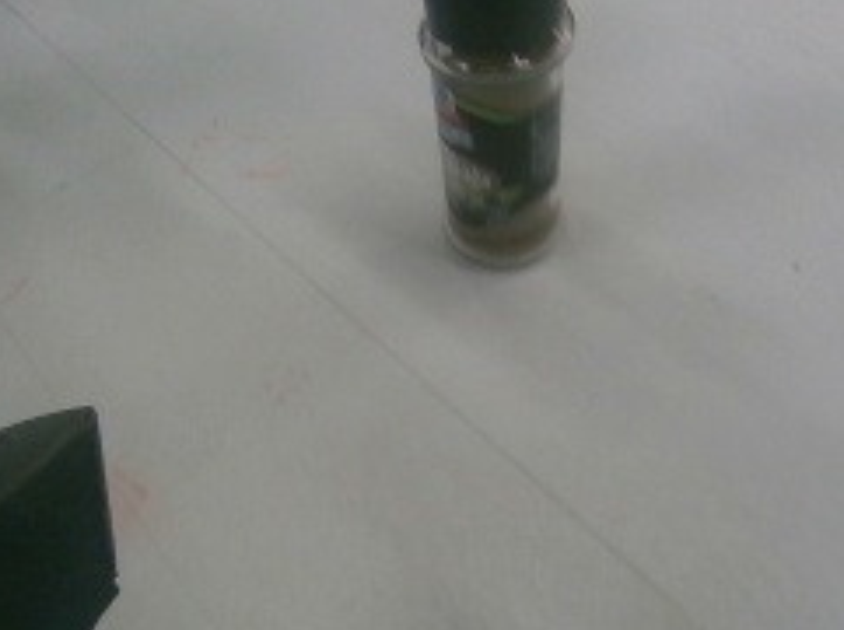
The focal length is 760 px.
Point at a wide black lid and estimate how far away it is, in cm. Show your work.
Position in the image: (495, 8)
Opposite edges: (429, 10), (565, 10)
Apparent span = 565 - 429 = 136 px
Physical span ≈ 3.4 cm
Depth = focal length × physical span / apparent span = 760 × 3.4 / 136 = 19.0 cm
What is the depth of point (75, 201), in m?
0.307
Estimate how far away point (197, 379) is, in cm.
25.0
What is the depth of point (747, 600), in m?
0.191
